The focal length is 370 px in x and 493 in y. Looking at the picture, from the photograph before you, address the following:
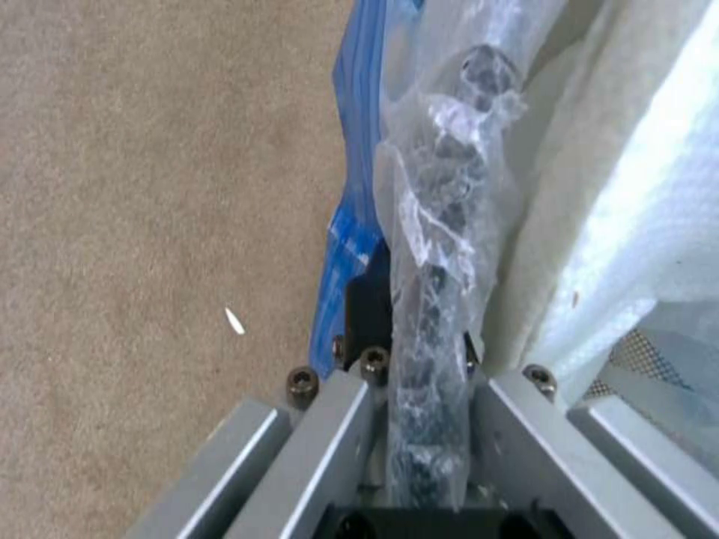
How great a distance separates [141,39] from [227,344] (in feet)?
0.940

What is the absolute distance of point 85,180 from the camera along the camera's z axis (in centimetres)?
40.8

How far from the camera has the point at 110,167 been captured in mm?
413

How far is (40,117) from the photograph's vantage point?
40.4cm

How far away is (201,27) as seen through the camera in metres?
0.434

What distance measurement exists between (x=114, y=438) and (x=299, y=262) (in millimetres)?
248

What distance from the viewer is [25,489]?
37.7 centimetres

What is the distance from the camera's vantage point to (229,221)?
0.431m

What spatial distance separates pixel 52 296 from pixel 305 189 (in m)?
0.290

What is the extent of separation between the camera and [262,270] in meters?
0.435

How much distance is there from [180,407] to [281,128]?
0.889 ft

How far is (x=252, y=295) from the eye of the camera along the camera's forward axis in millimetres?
432

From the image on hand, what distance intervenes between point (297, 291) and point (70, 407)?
0.855 feet

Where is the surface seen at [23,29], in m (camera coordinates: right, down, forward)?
(-0.375, -0.203, 0.405)

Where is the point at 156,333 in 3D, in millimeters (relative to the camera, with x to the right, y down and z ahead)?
(-229, 53, 410)

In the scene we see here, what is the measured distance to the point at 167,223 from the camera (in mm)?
420

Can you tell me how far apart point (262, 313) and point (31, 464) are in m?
0.263

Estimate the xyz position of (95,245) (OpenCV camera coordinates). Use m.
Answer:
(-0.295, -0.021, 0.405)
